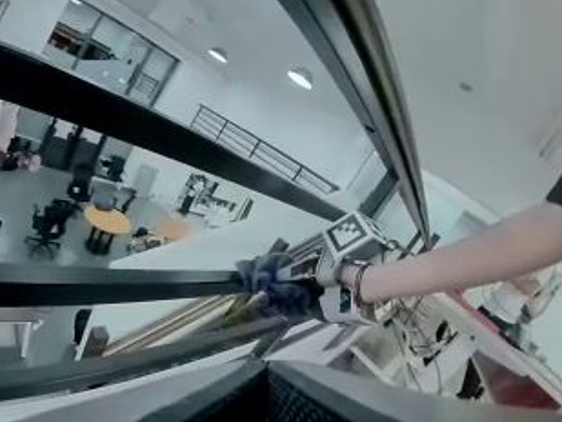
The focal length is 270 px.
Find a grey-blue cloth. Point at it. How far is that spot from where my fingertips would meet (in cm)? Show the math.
Where the fingertips would meet: at (281, 348), depth ≈ 11.0 cm
Grey-blue cloth: at (288, 301), depth ≈ 47.1 cm
Forward = object depth - fingertip depth = 47.1 - 11.0 = 36.1 cm
Right of the fingertips ≈ 3.7 cm
Down from the fingertips ≈ 8.6 cm
Total distance = √(forward² + right² + down²) = √(36.1² + 3.7² + 8.6²) = 37.3 cm
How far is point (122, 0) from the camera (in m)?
5.03
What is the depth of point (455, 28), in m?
2.34
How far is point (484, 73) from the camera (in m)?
2.60
